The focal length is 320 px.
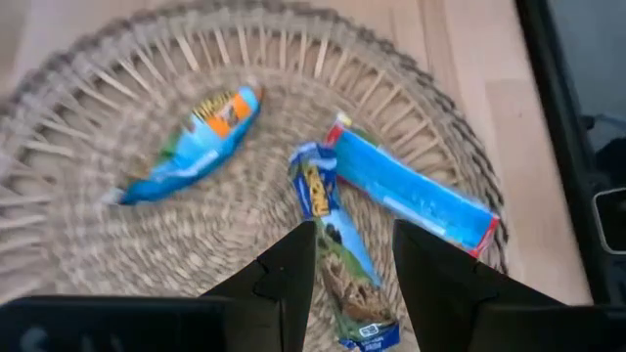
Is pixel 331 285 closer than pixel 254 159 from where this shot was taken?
Yes

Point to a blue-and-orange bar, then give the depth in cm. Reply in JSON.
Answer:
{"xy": [191, 147], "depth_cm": 20.5}

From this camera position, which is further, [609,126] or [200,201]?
[609,126]

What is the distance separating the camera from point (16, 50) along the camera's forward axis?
0.818 feet

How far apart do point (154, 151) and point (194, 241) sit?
72 millimetres

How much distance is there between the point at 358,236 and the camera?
0.677 feet

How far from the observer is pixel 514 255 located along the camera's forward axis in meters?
0.222

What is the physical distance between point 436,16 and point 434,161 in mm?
145

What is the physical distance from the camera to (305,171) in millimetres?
208

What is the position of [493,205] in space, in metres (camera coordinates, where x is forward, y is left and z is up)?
(0.232, -0.131, -0.020)

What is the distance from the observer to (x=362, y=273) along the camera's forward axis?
19.3 cm

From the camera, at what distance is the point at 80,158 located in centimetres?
21.9

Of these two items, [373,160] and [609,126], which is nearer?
[373,160]

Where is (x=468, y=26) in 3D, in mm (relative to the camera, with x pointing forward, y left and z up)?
(286, -139, 139)

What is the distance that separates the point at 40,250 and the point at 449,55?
0.339 metres

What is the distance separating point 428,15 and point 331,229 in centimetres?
22.1

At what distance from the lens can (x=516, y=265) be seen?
220 millimetres

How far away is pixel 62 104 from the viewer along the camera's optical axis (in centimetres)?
22.9
